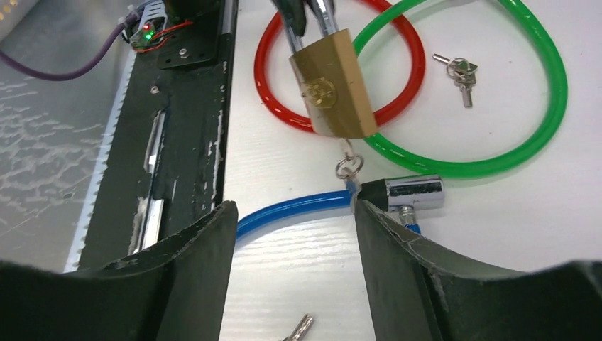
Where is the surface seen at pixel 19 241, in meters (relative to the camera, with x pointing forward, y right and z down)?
(0.270, -0.248, 0.062)

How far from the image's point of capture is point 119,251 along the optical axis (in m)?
0.249

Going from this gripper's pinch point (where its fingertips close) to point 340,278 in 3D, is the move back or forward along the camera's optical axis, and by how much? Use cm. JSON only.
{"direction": "forward", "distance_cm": 6.7}

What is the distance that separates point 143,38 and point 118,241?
0.244m

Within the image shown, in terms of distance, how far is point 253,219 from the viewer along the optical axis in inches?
9.21

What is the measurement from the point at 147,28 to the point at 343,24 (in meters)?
0.237

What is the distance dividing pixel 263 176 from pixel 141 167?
4.66 inches

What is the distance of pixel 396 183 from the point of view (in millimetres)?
220

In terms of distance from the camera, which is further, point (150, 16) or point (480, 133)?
point (150, 16)

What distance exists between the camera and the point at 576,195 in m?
0.217

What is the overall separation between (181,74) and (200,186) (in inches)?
5.69

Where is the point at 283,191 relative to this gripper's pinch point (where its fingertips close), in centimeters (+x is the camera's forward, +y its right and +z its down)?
(10.6, -1.2, 0.0)

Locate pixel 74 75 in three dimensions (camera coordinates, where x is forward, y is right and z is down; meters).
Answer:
(0.364, -0.269, -0.115)

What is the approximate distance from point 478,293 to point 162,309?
0.063 m

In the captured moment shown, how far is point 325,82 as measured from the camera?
15.3 centimetres

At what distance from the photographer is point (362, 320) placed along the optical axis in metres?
0.202

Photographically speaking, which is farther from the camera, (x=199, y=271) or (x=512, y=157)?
(x=512, y=157)

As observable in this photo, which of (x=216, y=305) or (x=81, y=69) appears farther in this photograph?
(x=81, y=69)

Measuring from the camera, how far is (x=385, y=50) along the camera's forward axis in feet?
1.017

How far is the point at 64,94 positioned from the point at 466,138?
42.9 cm

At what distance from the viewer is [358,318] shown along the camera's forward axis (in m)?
0.203

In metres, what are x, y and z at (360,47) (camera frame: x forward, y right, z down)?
(0.289, 0.057, -0.117)

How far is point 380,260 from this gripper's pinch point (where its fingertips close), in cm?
5.6

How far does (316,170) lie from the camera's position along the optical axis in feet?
0.850

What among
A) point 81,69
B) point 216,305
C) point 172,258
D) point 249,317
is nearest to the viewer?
point 172,258

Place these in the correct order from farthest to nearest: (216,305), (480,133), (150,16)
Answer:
(150,16), (480,133), (216,305)

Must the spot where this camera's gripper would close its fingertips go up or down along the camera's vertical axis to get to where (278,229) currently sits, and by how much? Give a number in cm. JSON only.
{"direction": "down", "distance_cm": 2.9}
